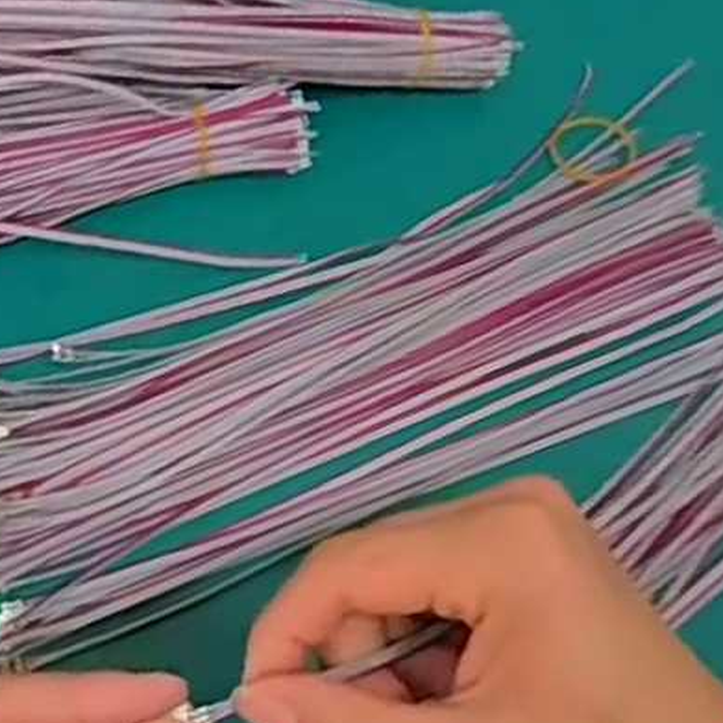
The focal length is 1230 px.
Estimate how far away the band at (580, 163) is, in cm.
47.3
